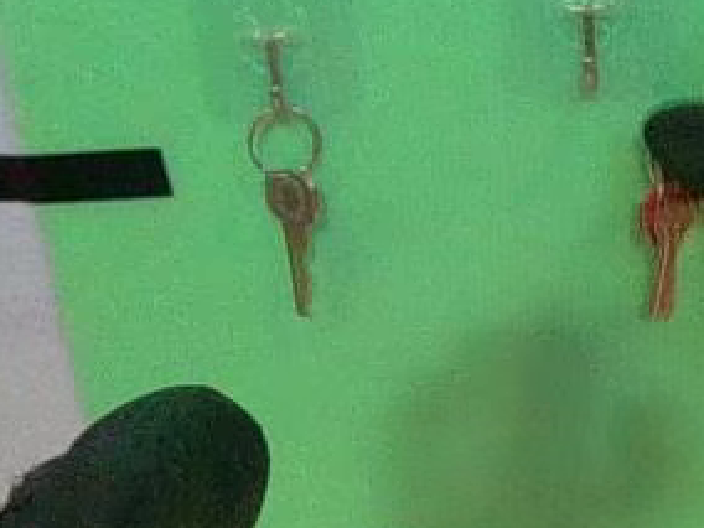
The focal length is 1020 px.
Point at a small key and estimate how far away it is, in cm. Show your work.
Pixel: (291, 194)
Opposite edges: (293, 169), (293, 298)
Size in the image = 298 − 169 = 129 px
True size ≈ 4.6 cm
Distance from the camera = focal length × true size / size in the image = 1020 × 4.6 / 129 = 36.4 cm
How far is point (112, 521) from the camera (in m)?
0.07
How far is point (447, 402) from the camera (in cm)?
36.6
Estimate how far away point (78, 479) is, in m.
0.08
